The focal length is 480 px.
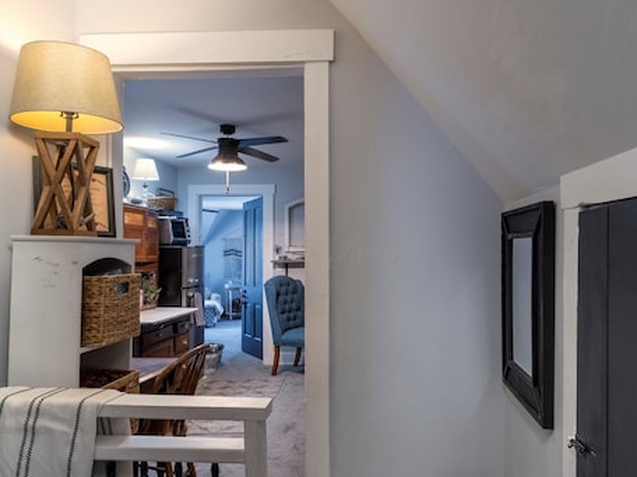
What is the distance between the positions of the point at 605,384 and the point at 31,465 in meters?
1.43

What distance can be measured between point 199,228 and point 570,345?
5.69 meters

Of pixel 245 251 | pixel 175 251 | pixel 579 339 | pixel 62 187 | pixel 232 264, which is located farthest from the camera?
pixel 232 264

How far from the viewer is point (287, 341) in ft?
17.0

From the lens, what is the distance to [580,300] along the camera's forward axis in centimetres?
116

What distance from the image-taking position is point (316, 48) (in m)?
1.92

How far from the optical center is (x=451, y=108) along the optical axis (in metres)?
1.61

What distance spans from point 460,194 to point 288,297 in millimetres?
3747

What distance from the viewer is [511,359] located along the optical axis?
1.72 metres

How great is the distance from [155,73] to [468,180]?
136cm

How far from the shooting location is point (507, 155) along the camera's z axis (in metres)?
1.47

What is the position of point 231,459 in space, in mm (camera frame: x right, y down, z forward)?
(-228, 578, 1237)

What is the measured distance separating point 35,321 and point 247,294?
483 centimetres

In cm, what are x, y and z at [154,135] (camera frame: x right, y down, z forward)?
(-160, -100, 468)

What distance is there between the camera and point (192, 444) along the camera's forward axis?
1250 millimetres

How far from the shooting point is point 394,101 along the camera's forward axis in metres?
1.93

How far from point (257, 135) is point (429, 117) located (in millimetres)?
3228

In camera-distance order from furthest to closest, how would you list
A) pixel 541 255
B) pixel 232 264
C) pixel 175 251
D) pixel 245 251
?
1. pixel 232 264
2. pixel 245 251
3. pixel 175 251
4. pixel 541 255

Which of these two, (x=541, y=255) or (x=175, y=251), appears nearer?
(x=541, y=255)

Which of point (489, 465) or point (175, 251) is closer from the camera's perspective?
point (489, 465)

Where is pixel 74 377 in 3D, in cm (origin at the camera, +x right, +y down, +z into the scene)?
(-80, 46, 155)

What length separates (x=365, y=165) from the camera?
1.94 metres

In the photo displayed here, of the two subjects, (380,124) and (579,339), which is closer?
(579,339)
